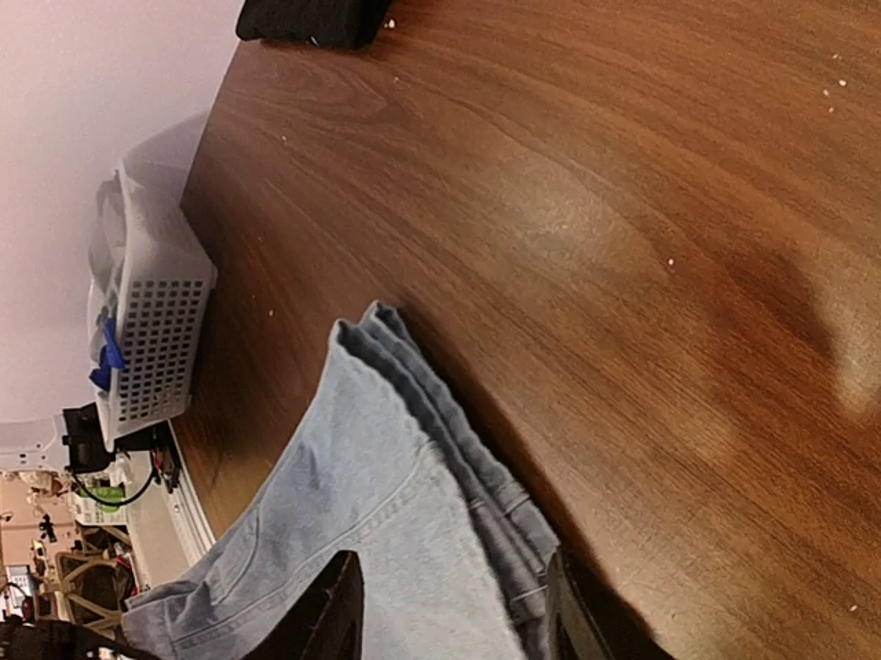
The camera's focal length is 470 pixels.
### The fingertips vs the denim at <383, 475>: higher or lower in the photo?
The fingertips are lower in the photo.

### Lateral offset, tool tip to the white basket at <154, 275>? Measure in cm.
27.3 cm to the left, approximately.

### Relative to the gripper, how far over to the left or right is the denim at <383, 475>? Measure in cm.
From here, 3.6 cm to the left.

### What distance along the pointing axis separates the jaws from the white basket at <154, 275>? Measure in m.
Around 0.297 m forward.

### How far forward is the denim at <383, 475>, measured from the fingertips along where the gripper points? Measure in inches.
Looks like 4.9 in.

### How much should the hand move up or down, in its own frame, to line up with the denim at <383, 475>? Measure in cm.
Shift 8.0 cm down.

